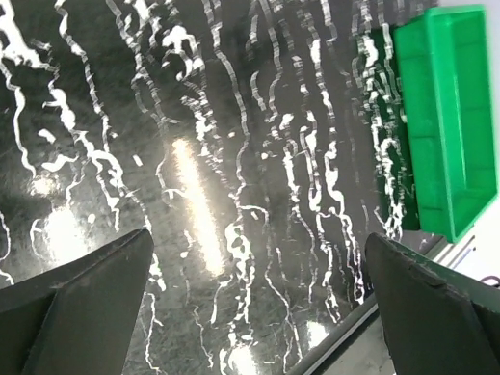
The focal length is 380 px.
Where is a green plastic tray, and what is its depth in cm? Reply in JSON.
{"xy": [413, 102], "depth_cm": 59.3}
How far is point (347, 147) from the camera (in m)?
0.509
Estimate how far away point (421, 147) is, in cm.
60.9
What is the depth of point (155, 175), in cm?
32.4
